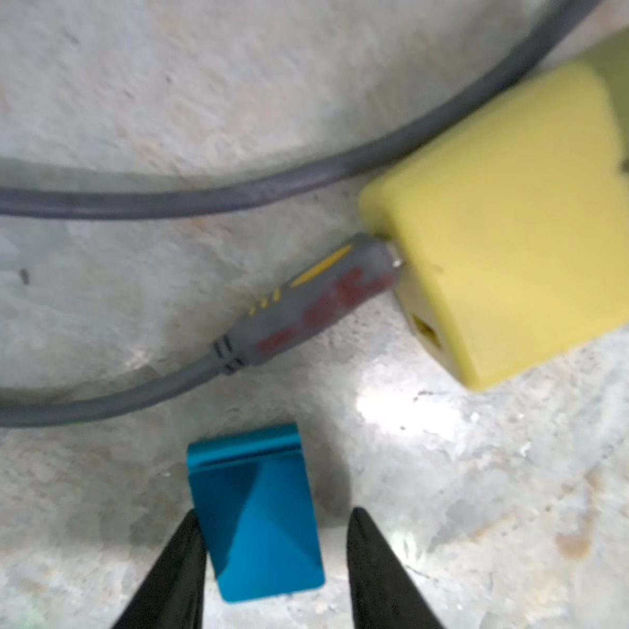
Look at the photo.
Prompt: In the wrist camera's image, what's the vertical gap between the yellow plug at column 541, row 217 and the gripper's pointing direction in mm? Format: JSON Positive means up.
Response: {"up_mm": 77}

Prompt: In which direction and by how much should the end effector translate sideways to align with the yellow plug at column 541, row 217 in mm? Format: JSON Use signs: + is right.
Response: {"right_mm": 42}

Prompt: How far does the yellow plug at column 541, row 217 lie from the point of view of this shot in mm? Format: JSON
Response: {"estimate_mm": 55}

